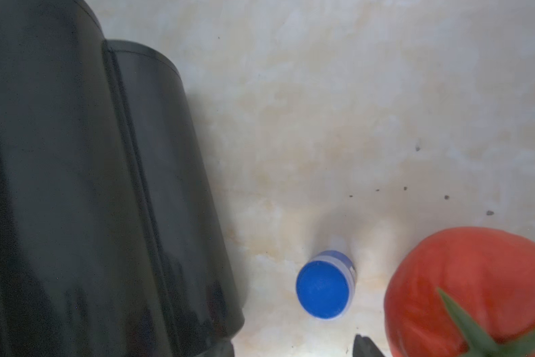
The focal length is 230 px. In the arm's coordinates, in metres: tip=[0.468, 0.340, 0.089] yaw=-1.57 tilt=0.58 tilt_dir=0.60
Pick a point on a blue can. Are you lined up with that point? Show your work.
Blue can: pixel (324, 284)
Going straight down, the gripper lands at: (320, 303)
Gap right in the image ≈ 0.002 m
Gap up in the image ≈ 0.010 m
Image right, in the arm's axes = (cos(yaw), sin(yaw)) = (cos(-1.57), sin(-1.57)) = (0.001, -1.000)
Image up, in the arm's axes = (-sin(yaw), cos(yaw)) = (1.000, 0.001)
Move = gap right × image right + gap up × image up = 0.002 × (0.001, -1.000) + 0.010 × (1.000, 0.001) = (0.010, -0.002) m
New position = tip + move = (0.468, 0.340) + (0.010, -0.002) = (0.478, 0.338) m
Length of the move = √(0.010² + (-0.002)²) = 0.010 m
Lined up (within 0.02 m)? 0.010 < 0.02, so yes
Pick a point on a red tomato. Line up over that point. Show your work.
Red tomato: pixel (483, 295)
Going straight down, the gripper lands at: (320, 303)
Gap right in the image ≈ 0.070 m
Gap up in the image ≈ 0.021 m
Image right, in the arm's axes = (cos(yaw), sin(yaw)) = (cos(-1.57), sin(-1.57)) = (0.001, -1.000)
Image up, in the arm's axes = (-sin(yaw), cos(yaw)) = (1.000, 0.001)
Move = gap right × image right + gap up × image up = 0.070 × (0.001, -1.000) + 0.021 × (1.000, 0.001) = (0.021, -0.070) m
New position = tip + move = (0.468, 0.340) + (0.021, -0.070) = (0.489, 0.270) m
Length of the move = √(0.021² + (-0.070)²) = 0.073 m
Lined up before moving (within 0.02 m)? 0.073 ≥ 0.02, so no
